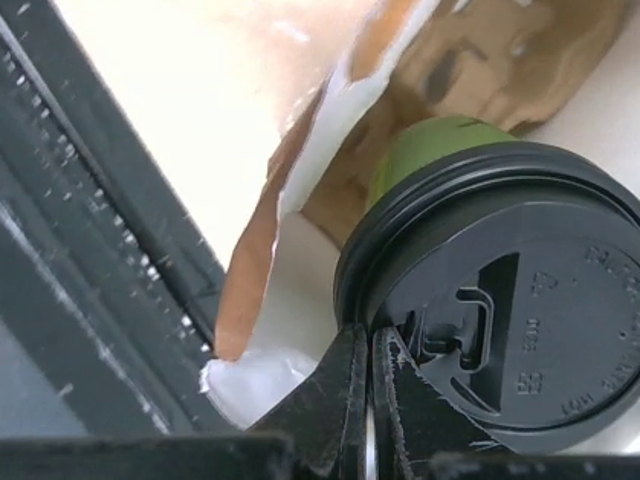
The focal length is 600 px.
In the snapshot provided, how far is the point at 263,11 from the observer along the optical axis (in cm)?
37.4

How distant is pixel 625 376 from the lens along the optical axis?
0.479 feet

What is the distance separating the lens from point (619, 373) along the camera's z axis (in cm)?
14.5

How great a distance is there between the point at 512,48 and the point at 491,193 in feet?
0.859

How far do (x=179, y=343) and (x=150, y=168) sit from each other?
122 millimetres

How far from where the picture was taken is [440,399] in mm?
92

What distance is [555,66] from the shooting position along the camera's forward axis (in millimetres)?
356

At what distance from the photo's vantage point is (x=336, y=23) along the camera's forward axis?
37.2 cm

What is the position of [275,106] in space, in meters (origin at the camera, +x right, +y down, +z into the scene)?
(-0.027, -0.084, 0.388)

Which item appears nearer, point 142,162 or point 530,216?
point 530,216

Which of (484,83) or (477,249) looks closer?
(477,249)

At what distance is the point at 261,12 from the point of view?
374 mm

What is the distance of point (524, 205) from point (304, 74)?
276 mm

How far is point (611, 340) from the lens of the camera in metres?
0.142

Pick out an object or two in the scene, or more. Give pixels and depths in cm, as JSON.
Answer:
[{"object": "black-lidded paper coffee cup", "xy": [533, 292], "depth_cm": 13.7}]

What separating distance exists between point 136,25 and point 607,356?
0.340 m

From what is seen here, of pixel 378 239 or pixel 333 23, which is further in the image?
pixel 333 23

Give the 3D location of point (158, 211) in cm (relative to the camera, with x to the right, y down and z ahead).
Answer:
(-10.7, -1.8, 41.2)
